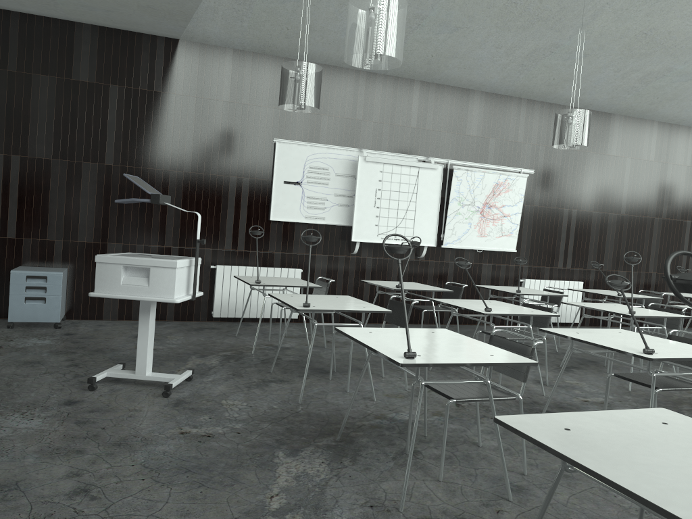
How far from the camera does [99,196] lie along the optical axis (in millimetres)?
6668

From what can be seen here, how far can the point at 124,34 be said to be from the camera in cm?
670

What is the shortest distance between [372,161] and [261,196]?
1448 mm

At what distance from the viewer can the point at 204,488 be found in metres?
2.71

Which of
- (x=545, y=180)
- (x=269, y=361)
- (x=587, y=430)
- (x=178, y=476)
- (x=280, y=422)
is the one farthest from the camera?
(x=545, y=180)

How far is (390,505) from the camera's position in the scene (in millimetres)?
2666

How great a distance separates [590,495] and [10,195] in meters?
6.15

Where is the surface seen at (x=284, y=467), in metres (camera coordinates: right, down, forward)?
(-0.31, 1.04, 3.00)

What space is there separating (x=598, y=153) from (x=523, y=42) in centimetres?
267

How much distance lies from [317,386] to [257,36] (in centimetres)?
432

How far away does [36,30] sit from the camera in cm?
640

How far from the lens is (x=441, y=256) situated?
8201 millimetres

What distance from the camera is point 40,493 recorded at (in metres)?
2.54

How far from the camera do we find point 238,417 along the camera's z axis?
3.70 m

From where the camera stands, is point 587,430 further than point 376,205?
No

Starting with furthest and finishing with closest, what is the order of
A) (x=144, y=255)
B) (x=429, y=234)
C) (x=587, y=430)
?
(x=429, y=234)
(x=144, y=255)
(x=587, y=430)

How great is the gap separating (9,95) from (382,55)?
15.3 ft

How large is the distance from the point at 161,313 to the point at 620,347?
520 centimetres

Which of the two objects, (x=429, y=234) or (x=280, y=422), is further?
(x=429, y=234)

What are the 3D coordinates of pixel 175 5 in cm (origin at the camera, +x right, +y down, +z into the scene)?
(-141, -211, 496)

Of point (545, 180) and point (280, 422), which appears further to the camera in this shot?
point (545, 180)

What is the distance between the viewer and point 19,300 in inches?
235

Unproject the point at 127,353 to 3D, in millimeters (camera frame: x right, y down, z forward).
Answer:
(-1914, 819, 5247)
